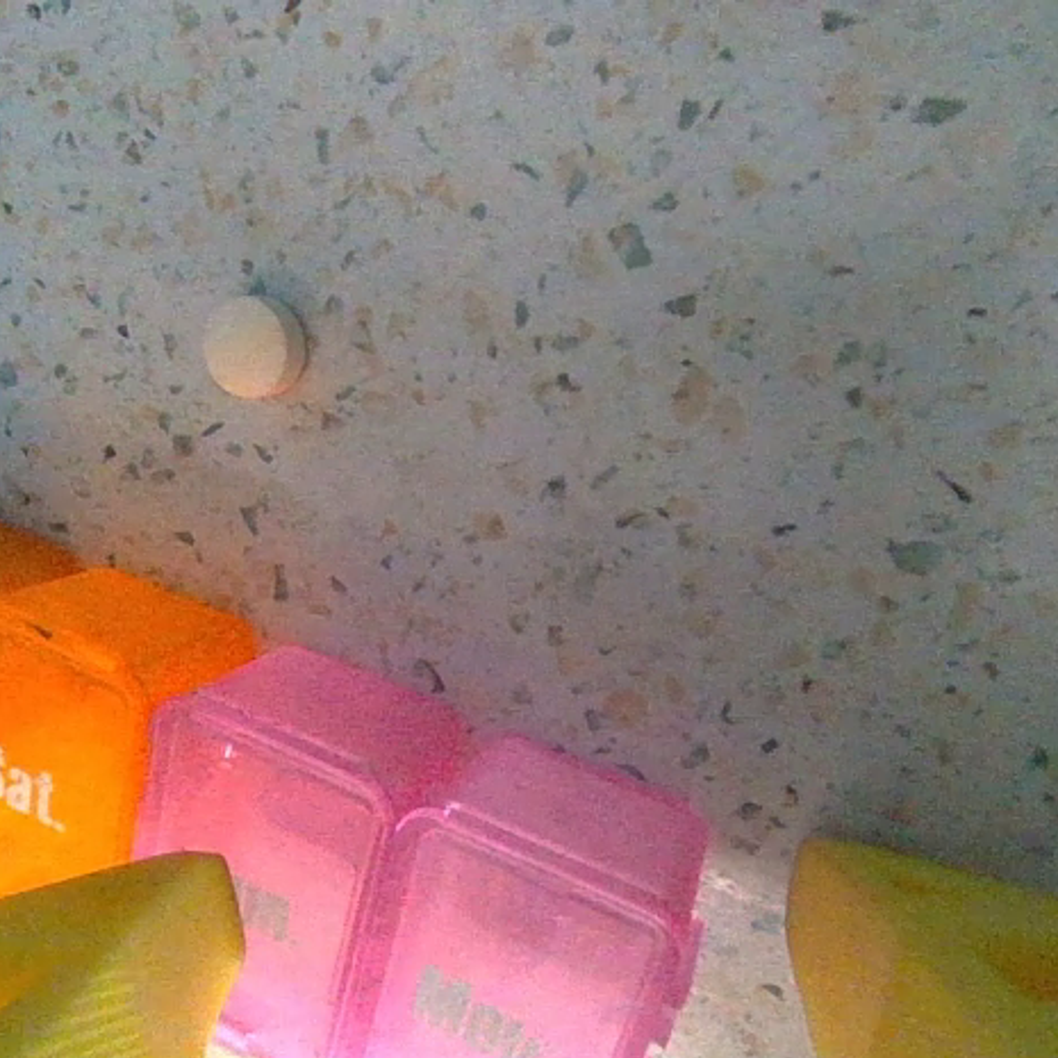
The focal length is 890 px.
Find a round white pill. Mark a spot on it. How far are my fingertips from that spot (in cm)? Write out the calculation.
Where the fingertips would meet: pixel (505, 886), depth: about 9.3 cm
Round white pill: pixel (253, 342), depth: about 9.8 cm
Forward = object depth - fingertip depth = 9.8 - 9.3 = 0.5 cm
Right of the fingertips: about -2.8 cm
Down from the fingertips: about -5.8 cm
Straight-line distance = sqrt(forward^2 + right^2 + down^2) = sqrt(0.5^2 + (-2.8)^2 + (-5.8)^2) = 6.5 cm
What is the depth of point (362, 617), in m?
0.106
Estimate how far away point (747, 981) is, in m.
0.099
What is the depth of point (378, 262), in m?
0.096
